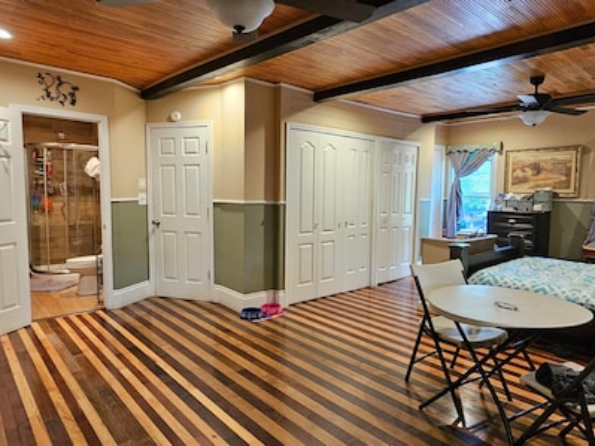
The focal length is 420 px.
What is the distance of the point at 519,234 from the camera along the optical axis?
5785 millimetres

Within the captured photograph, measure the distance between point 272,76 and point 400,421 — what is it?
3179mm

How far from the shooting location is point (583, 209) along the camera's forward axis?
5.73 metres

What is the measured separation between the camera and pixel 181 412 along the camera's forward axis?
245cm

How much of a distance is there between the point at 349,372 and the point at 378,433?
736 millimetres

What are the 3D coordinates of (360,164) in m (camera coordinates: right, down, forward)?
(0.78, -0.72, 5.23)

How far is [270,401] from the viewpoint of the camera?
2.58 meters

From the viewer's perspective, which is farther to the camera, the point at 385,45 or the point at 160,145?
the point at 160,145

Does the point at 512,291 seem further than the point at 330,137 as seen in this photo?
No

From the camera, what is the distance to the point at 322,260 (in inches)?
195

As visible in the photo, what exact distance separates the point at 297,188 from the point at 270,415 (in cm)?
264

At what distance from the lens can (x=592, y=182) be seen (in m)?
5.64

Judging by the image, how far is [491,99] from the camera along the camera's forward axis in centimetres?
500

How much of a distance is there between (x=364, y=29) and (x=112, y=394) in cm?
288

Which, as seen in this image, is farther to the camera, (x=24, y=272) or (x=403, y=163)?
(x=403, y=163)

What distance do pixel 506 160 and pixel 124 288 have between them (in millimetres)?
5661

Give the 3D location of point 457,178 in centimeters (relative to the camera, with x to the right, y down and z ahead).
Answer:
(269, -76, 709)

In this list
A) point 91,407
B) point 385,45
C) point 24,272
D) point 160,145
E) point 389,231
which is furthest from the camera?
point 389,231

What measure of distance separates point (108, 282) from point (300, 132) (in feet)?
8.37

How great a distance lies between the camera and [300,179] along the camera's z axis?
4629 millimetres

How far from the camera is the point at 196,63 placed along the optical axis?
144 inches

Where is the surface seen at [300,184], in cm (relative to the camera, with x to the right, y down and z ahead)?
(3, -43, 464)

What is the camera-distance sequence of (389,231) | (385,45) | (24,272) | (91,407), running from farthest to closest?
(389,231) → (24,272) → (385,45) → (91,407)
